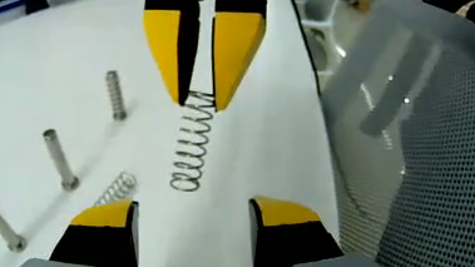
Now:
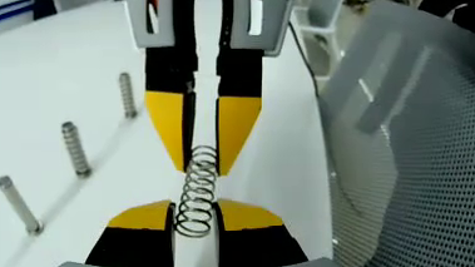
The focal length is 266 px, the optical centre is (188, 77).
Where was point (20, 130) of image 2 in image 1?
[4, 134]
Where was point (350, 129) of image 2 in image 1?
[354, 129]
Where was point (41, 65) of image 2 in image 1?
[29, 62]
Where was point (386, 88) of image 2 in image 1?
[394, 87]
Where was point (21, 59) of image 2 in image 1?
[10, 56]
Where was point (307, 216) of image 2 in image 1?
hidden
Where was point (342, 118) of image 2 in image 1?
[346, 117]
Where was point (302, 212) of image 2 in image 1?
hidden
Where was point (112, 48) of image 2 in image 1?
[102, 43]
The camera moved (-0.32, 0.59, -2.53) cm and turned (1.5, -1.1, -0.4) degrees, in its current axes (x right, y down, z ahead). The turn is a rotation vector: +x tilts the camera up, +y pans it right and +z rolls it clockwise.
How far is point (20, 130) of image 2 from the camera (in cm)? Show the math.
Match in image 1: (4, 134)
Lens distortion: too large to triangulate
Estimated depth ≈ 29.8 cm
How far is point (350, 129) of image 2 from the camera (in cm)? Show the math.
Match in image 1: (354, 129)
Lens distortion: too large to triangulate
Estimated depth ≈ 24.9 cm
